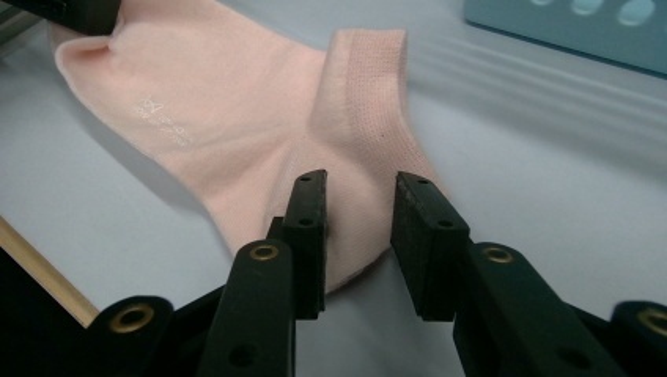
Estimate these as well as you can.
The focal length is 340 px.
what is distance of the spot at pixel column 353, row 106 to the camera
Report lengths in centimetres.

11.9cm.

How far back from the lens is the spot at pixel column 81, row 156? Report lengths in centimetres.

14.9cm.

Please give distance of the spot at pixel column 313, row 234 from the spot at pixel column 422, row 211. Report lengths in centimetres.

2.4cm.

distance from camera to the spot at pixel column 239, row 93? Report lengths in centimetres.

14.7cm.

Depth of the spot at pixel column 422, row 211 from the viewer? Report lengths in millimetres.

76mm.

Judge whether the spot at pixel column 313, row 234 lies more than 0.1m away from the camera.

No.

